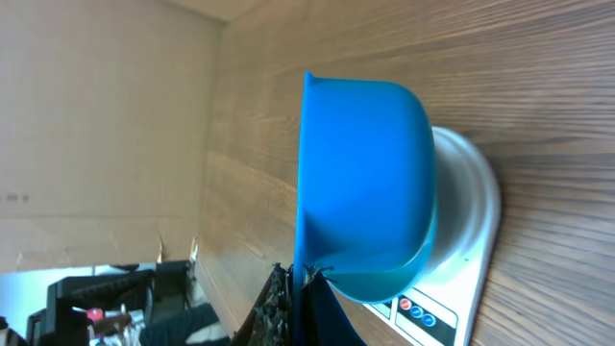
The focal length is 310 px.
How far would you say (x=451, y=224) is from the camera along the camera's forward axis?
24.1 centimetres

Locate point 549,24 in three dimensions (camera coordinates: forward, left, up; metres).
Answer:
(0.252, -0.199, 0.120)

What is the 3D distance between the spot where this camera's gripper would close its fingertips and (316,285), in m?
0.02

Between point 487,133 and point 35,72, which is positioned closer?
point 487,133

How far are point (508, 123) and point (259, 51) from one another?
22.61 inches

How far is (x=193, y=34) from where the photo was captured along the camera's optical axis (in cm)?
91.8

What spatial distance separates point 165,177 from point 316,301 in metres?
0.99

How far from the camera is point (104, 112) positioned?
84.1cm

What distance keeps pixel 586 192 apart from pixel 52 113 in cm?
102.8

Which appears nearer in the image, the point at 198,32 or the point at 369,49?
the point at 369,49

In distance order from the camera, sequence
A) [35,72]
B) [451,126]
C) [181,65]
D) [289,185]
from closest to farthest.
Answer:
[451,126]
[289,185]
[35,72]
[181,65]

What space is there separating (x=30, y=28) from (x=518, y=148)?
1004mm

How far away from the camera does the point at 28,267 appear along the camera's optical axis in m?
0.83

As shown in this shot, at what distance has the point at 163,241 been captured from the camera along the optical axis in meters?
1.00

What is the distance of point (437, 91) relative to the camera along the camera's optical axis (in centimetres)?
33.2

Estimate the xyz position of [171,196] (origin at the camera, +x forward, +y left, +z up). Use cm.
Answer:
(98.0, 42.0, -7.9)

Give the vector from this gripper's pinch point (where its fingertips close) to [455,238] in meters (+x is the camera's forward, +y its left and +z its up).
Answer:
(0.158, -0.123, -0.020)

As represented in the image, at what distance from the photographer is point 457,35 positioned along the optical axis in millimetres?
316

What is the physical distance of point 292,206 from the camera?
556mm

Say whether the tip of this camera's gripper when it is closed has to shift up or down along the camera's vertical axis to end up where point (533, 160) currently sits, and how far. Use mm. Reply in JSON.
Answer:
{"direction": "up", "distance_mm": 43}

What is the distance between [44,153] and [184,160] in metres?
0.35

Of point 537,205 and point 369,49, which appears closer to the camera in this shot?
point 537,205

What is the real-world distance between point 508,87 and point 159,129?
0.89m

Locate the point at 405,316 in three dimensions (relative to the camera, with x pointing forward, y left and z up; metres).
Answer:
(0.327, -0.107, -0.153)

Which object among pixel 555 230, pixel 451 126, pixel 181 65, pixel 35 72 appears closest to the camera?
pixel 555 230

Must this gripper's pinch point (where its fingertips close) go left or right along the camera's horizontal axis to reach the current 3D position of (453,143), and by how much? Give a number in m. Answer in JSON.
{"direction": "right", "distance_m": 0.134}

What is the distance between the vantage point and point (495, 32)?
11.26 inches
